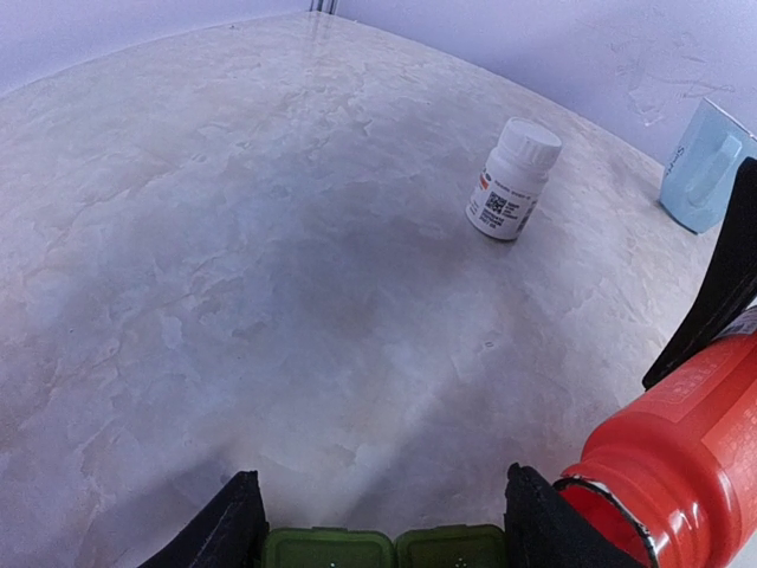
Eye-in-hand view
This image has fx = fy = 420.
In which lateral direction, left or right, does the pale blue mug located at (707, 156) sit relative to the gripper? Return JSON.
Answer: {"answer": "right"}
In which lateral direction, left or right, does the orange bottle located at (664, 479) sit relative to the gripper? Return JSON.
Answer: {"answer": "right"}
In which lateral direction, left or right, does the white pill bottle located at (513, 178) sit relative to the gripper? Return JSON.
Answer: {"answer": "right"}
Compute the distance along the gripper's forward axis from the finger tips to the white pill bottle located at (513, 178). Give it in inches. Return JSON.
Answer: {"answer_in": 5.1}
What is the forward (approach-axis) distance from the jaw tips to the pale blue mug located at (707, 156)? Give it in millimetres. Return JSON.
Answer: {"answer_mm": 217}
